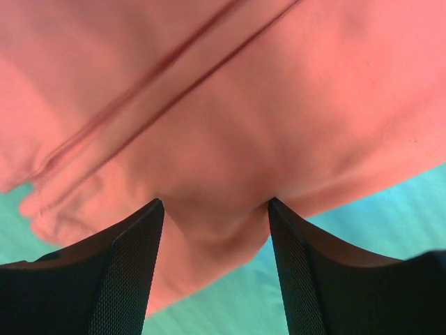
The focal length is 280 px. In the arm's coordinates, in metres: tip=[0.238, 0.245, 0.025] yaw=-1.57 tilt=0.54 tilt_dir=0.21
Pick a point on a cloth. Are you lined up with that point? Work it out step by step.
Cloth: pixel (209, 105)
Spot straight below the gripper: (214, 205)
Error right in the image ≈ -0.001 m
Error up in the image ≈ 0.054 m
Image right, in the arm's axes = (cos(yaw), sin(yaw)) = (cos(-1.57), sin(-1.57)) = (0.001, -1.000)
Image up, in the arm's axes = (-sin(yaw), cos(yaw)) = (1.000, 0.001)
Move = error right · image right + error up · image up = -0.001 · (0.001, -1.000) + 0.054 · (1.000, 0.001) = (0.054, 0.001) m
Goal = tip + move = (0.238, 0.245) + (0.054, 0.001) = (0.292, 0.246) m
Length of the move = √(0.054² + 0.001²) = 0.054 m
Lined up (within 0.02 m)? 0.054 ≥ 0.02, so no
